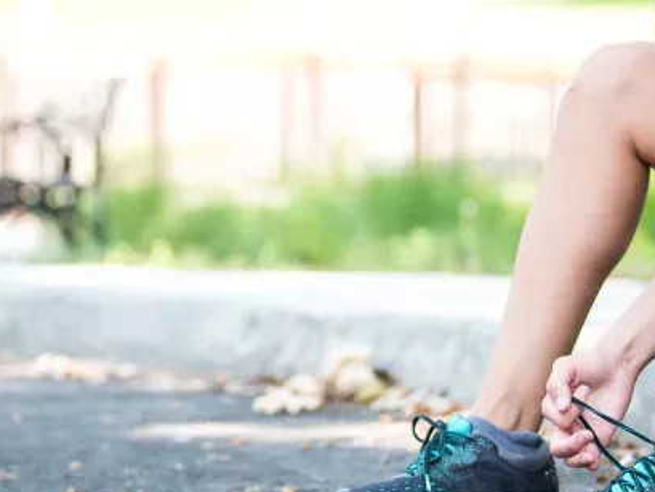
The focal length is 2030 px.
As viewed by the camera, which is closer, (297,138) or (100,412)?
(100,412)

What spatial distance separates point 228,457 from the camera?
446 cm

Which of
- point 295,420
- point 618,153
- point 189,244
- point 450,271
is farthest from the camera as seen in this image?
point 189,244

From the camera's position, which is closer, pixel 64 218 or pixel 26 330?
pixel 26 330

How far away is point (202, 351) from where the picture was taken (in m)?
6.14

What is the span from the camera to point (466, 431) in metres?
3.25

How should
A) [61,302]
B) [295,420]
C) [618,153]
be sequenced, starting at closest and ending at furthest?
[618,153] → [295,420] → [61,302]

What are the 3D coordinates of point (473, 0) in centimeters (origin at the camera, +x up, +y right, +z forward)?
(433, 257, 3565)

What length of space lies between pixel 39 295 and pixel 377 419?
2063 millimetres

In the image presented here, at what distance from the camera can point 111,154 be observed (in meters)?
15.7

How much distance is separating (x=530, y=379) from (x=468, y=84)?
15.3 metres

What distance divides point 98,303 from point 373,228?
3330mm

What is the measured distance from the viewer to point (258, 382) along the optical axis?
5830 millimetres

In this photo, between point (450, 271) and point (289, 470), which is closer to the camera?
point (289, 470)

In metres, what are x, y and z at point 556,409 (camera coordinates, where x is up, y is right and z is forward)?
(-0.24, 0.33, 2.98)

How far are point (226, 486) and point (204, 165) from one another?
13.1 metres

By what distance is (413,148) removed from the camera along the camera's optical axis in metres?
17.3

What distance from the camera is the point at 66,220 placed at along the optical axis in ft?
32.9

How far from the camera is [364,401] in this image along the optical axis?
5330 millimetres

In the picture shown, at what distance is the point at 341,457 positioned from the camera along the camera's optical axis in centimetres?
440

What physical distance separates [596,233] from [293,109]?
1688cm

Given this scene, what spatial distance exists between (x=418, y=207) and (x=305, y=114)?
10725 mm

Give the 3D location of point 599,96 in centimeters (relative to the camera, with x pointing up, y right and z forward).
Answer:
(23, 43, 319)
